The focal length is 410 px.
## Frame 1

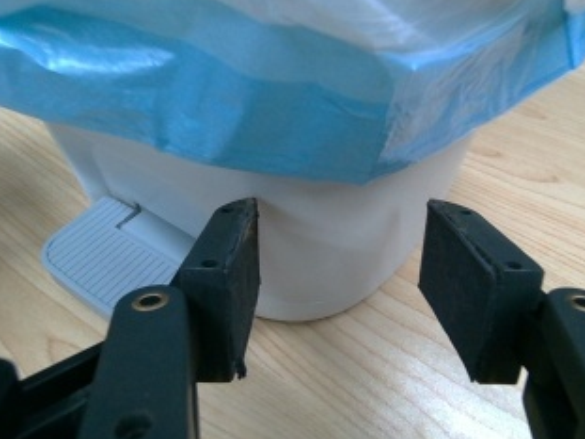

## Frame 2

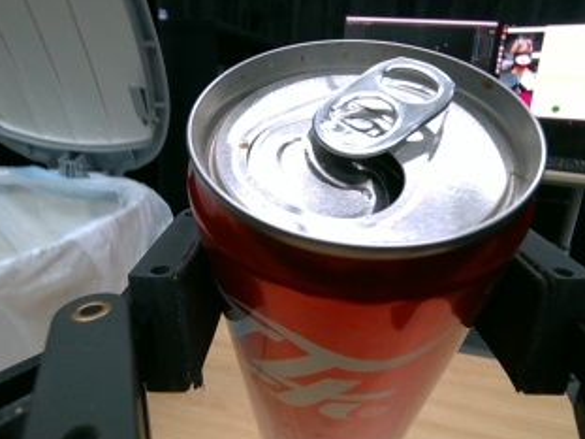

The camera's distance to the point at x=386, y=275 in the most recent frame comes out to 61mm.
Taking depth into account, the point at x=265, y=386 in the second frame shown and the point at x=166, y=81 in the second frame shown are 246mm apart.
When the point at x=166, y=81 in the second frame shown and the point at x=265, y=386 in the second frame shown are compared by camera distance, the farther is the point at x=166, y=81 in the second frame shown.
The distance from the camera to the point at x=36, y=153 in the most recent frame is 349mm.
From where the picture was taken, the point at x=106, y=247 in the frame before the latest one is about 165mm away.
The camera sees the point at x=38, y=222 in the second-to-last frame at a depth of 200mm.
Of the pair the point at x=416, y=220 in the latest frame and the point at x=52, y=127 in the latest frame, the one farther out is the point at x=52, y=127 in the latest frame.
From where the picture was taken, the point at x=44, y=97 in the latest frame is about 316mm away.
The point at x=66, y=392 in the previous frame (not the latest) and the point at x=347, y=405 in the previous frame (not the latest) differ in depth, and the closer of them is the point at x=66, y=392 in the previous frame (not the latest).
